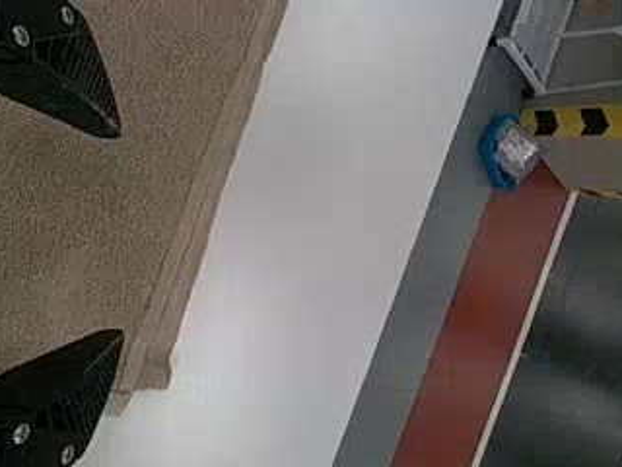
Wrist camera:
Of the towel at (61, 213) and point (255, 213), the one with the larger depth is point (255, 213).
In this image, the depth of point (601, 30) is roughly 150 centimeters.
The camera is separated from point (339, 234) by 31 centimeters.
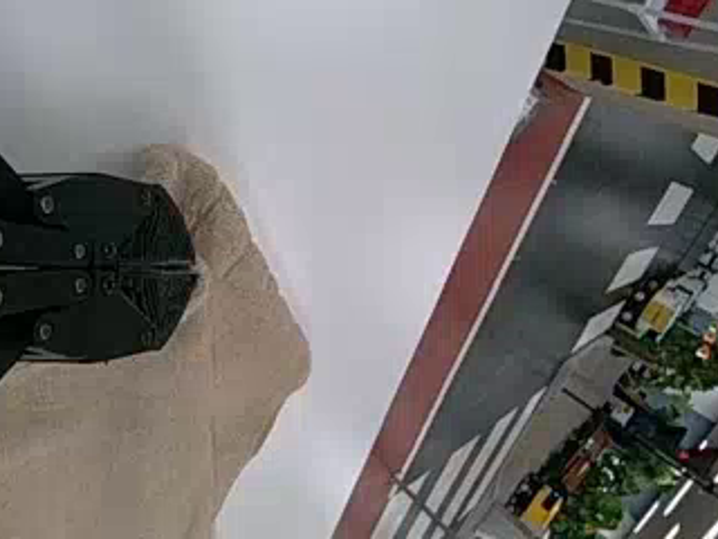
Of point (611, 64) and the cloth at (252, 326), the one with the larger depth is point (611, 64).
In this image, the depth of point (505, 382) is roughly 457 centimeters.
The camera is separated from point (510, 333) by 384 centimeters.
